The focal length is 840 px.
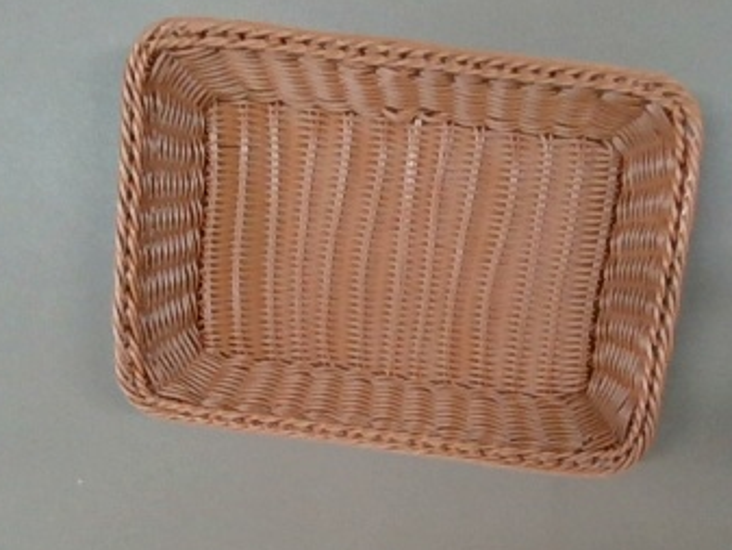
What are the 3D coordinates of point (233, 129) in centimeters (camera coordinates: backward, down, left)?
(-57.8, -9.4, 8.6)

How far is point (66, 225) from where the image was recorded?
0.606 metres

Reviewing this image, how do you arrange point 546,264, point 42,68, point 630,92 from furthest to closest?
point 42,68 > point 546,264 > point 630,92

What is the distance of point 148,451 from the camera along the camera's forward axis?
2.012ft

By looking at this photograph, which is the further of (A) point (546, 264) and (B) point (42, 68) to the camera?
(B) point (42, 68)

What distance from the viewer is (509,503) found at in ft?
1.918

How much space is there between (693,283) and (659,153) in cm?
10.1

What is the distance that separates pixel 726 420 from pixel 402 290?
24.3cm

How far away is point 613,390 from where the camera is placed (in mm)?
536

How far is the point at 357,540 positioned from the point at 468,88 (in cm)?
32.3

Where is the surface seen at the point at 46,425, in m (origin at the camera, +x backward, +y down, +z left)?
(-0.621, 0.110, 0.232)

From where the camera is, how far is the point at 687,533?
571 mm

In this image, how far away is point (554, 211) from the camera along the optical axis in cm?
55.6

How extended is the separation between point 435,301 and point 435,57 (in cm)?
15.8

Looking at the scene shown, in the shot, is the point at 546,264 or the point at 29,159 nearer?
the point at 546,264

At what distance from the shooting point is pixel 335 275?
0.579 meters

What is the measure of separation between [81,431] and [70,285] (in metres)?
0.106

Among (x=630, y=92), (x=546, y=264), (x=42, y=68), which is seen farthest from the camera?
(x=42, y=68)

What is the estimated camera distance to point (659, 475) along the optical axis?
22.43 inches

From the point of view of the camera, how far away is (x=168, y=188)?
1.830 ft

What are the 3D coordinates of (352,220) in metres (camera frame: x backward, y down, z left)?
(-0.575, -0.035, 0.008)

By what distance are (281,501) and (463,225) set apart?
0.238 metres

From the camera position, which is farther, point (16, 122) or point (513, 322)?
point (16, 122)
